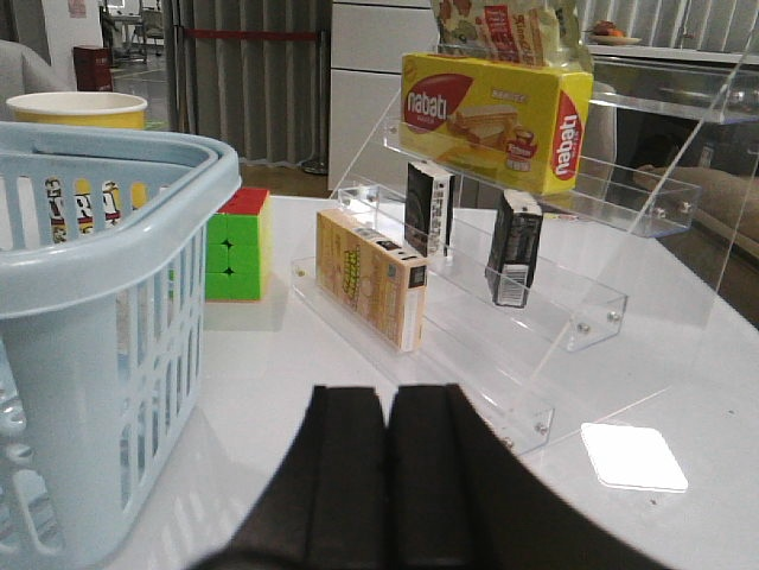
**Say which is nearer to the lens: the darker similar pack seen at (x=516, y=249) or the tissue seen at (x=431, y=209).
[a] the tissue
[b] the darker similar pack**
b

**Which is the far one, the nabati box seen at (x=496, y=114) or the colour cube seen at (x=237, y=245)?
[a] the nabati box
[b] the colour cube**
b

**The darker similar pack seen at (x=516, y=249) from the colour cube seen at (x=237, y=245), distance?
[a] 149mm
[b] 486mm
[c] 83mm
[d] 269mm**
d

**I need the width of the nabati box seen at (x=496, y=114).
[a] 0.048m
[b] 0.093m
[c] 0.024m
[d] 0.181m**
b

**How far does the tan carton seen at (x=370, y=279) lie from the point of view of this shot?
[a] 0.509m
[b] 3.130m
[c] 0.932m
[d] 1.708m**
a

